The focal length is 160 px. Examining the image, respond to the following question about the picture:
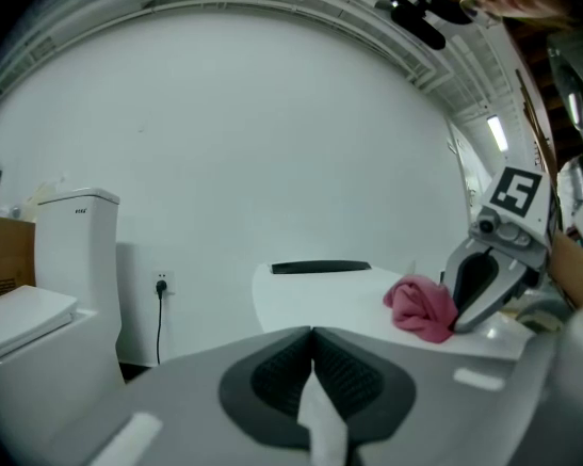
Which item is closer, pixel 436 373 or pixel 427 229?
pixel 436 373

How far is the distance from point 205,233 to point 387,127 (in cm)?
129.0

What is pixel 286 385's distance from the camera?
0.220 feet

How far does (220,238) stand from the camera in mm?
570

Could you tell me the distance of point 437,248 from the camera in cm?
94.9

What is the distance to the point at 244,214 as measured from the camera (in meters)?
0.60

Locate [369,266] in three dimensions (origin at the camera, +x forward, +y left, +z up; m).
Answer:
(0.454, -0.240, -0.101)

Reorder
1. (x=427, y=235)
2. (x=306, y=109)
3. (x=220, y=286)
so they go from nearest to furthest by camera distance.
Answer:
(x=220, y=286) → (x=306, y=109) → (x=427, y=235)

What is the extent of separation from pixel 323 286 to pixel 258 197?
45.1 cm

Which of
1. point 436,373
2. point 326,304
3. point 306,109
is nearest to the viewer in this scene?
point 436,373

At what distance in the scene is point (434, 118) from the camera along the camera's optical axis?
4.251ft

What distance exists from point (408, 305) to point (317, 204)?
0.59 metres

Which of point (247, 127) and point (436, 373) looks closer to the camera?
point (436, 373)

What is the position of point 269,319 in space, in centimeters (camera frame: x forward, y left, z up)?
(17.9, 2.9, -10.4)

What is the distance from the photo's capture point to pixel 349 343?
0.233ft

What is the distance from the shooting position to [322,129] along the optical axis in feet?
2.47

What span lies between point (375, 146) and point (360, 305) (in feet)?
3.26

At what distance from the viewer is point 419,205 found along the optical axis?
3.007 ft

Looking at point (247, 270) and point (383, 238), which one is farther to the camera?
point (383, 238)

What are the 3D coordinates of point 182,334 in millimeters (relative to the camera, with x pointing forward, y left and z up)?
(479, 415, -366)

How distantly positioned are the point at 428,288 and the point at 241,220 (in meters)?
0.58

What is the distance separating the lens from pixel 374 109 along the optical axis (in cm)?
91.6

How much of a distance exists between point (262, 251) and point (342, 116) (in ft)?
2.87
